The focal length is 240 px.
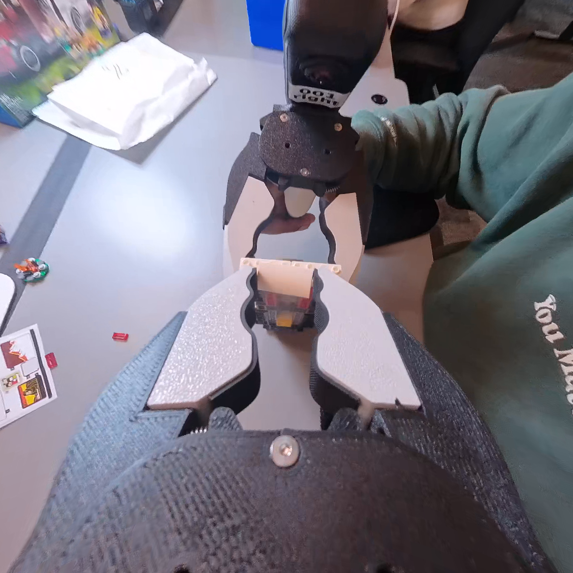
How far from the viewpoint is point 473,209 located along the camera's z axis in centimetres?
33.6

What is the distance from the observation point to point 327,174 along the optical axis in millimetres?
179

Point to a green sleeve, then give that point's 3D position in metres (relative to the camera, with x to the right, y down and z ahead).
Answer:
[465, 155], at (0.231, -0.169, 0.311)

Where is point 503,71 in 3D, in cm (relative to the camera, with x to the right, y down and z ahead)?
(173.6, -171.4, 191.9)

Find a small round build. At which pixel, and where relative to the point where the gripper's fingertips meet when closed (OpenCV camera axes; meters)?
(32,269), offset (-0.328, -0.012, 0.167)

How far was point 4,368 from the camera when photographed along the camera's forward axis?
27.5 centimetres

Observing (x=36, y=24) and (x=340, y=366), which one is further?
(x=36, y=24)

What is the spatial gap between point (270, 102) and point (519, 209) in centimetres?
44.9

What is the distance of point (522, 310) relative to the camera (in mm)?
228

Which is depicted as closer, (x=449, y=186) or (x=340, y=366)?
(x=340, y=366)

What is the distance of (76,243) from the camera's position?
33.9 centimetres

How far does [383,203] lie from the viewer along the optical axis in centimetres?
37.4

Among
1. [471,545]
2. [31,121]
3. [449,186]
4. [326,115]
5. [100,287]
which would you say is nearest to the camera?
[471,545]

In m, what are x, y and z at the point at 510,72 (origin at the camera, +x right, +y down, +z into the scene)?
(1.797, -1.716, 1.926)

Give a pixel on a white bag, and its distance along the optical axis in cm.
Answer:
[124, 93], 40.6 cm

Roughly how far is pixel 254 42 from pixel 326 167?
2.118ft

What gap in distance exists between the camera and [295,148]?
177mm

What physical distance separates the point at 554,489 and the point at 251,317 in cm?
27.3

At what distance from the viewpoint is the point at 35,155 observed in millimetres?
386

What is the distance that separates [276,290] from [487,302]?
250 mm
